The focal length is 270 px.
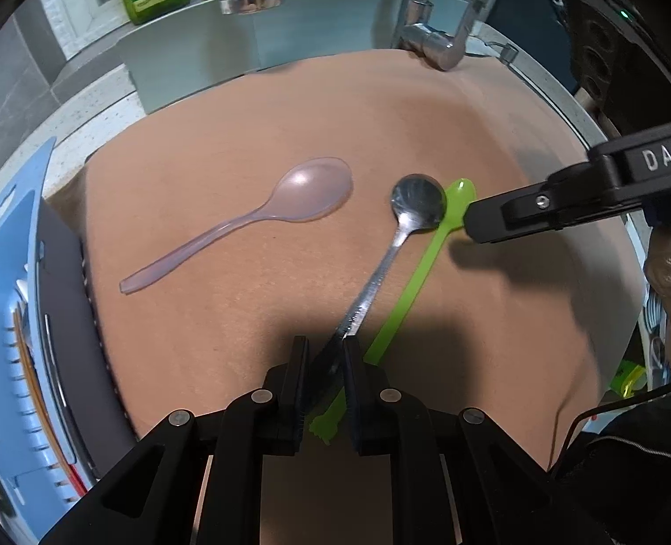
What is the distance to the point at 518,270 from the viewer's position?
0.498 ft

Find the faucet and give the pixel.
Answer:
(437,47)

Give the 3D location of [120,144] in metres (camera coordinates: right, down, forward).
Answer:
(-0.195, -0.118, 0.168)

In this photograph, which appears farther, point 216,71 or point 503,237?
point 216,71

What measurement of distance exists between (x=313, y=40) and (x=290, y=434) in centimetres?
35.7

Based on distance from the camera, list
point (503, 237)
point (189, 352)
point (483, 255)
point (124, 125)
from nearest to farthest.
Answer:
point (503, 237) < point (189, 352) < point (483, 255) < point (124, 125)

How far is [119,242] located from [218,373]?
114mm

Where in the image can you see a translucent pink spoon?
(310, 191)

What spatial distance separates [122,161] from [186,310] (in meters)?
0.15

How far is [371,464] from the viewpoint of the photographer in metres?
0.11

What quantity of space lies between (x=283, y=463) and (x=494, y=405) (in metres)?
0.12

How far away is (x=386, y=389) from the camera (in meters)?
0.08

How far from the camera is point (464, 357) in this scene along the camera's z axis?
132mm

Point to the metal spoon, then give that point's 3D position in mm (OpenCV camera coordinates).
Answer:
(412,215), at (44, -32, 146)

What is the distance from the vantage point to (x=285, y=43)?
0.22 metres

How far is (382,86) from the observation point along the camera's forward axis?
7.67 inches

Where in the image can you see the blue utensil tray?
[9, 316]

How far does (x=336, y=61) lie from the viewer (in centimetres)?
20.4

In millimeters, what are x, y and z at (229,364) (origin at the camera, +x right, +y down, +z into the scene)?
(-53, 47, 124)

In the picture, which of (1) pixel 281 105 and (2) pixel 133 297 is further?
(1) pixel 281 105

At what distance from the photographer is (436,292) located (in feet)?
0.47

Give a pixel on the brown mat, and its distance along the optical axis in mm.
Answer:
(485, 126), 194 mm
